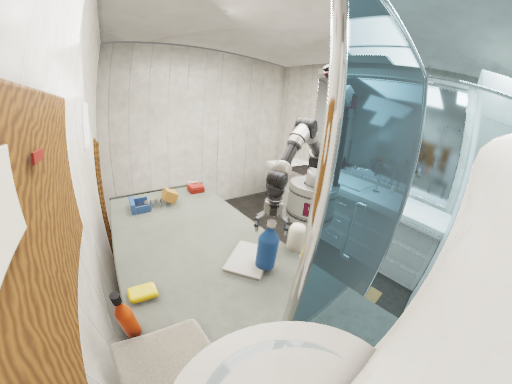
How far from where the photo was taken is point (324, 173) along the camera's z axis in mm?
388

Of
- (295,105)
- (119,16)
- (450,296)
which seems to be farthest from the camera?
(295,105)

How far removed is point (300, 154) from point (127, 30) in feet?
11.40

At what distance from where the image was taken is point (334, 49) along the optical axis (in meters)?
0.30

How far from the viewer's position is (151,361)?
1.468 ft

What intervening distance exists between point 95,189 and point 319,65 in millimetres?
3791

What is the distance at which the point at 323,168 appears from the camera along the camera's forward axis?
38.6 centimetres

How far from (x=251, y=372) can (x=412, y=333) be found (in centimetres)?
22.7

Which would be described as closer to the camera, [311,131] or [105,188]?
[311,131]

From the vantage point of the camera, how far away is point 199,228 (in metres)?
1.33

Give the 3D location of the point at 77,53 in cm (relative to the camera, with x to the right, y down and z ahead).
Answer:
(-110.4, -85.7, 74.5)

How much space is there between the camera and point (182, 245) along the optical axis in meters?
1.14

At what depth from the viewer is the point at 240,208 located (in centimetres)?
370.9

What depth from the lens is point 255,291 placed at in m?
0.87

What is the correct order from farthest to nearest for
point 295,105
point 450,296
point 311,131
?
point 295,105 → point 311,131 → point 450,296

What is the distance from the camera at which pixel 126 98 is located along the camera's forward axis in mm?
2325

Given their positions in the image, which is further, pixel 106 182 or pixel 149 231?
pixel 106 182

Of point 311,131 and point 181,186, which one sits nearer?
point 311,131

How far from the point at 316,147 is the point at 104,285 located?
5.342 ft

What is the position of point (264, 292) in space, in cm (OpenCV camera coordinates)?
(3.9, 45.5, 87.2)

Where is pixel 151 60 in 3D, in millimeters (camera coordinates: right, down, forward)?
(-1498, -1885, 2320)

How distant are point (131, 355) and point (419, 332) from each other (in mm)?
761

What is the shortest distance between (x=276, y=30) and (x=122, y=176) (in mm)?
2865
